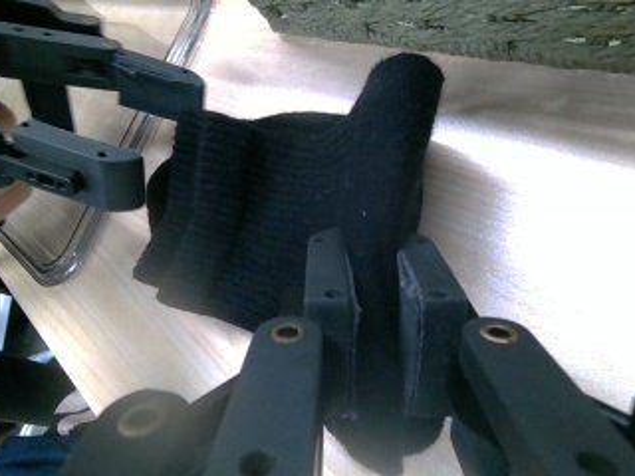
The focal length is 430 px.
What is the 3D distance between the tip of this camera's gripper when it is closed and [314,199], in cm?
3.0

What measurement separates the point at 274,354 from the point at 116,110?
0.257m

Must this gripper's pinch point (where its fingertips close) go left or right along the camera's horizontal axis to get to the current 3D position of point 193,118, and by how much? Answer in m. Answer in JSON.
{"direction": "left", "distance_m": 0.055}

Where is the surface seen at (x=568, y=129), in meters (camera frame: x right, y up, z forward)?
(0.073, 0.031, 0.122)

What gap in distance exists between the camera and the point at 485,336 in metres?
0.068

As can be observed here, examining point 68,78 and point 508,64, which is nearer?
point 508,64

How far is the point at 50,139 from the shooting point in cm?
13.7

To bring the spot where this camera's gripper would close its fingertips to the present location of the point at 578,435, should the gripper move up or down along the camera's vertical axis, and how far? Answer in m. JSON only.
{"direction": "down", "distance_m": 0.016}

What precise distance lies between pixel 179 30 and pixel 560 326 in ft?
0.821

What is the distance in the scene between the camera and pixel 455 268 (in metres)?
0.129

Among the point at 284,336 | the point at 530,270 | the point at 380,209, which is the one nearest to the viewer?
the point at 284,336

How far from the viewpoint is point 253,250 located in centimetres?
15.7

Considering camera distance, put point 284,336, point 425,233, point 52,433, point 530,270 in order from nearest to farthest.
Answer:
point 284,336
point 530,270
point 425,233
point 52,433

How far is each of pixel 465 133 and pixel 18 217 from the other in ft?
0.976

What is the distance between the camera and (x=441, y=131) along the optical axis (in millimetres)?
144

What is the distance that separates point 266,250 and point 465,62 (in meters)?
0.094

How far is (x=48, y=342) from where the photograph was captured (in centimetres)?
23.9

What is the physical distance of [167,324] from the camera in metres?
0.191

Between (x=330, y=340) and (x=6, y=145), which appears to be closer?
(x=330, y=340)

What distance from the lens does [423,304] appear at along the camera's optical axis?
73 mm

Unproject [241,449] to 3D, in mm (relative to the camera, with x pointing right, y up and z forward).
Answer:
(-8, -23, 46)

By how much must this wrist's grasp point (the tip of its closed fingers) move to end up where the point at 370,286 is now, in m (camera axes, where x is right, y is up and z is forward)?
(-0.001, -0.004, -0.022)

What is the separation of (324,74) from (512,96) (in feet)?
0.261

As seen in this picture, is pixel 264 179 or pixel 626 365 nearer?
pixel 626 365

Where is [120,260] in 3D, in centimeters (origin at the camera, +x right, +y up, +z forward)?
(-10.1, -1.2, 22.4)

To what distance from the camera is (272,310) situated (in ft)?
0.480

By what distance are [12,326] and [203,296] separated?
1573 millimetres
